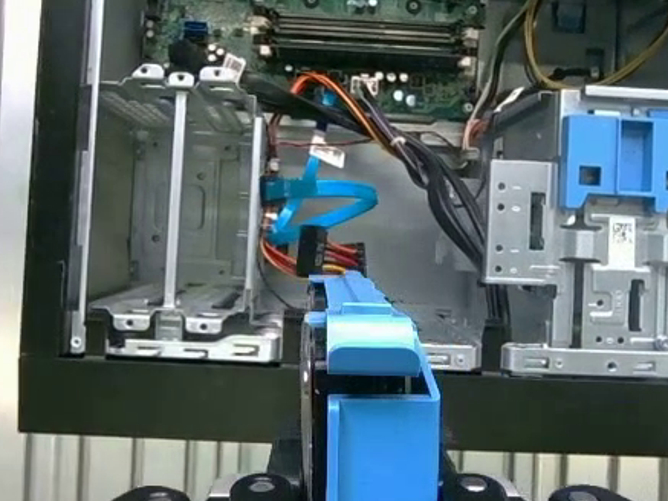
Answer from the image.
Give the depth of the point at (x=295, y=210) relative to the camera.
I'd estimate 38.7 centimetres.
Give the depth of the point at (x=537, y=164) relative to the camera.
I'd estimate 29.6 centimetres.
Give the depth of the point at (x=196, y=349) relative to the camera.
I'd estimate 28.5 centimetres.
